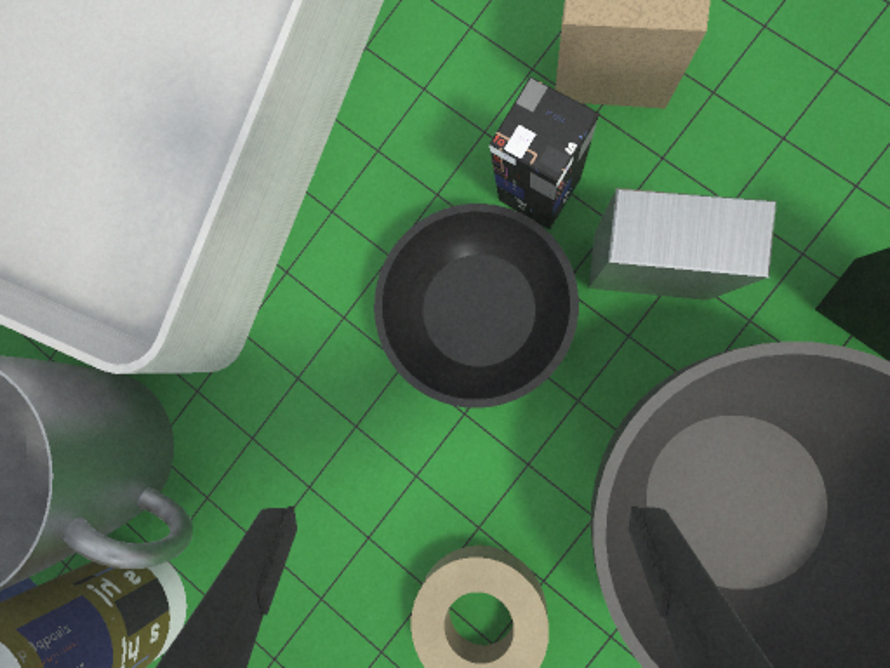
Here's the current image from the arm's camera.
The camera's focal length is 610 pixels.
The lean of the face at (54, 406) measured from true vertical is 1°.
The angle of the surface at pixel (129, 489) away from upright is 6°.
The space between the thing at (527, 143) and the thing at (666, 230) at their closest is 20 millimeters.
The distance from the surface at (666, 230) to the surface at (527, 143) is 60 millimeters.
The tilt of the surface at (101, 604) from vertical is 0°.
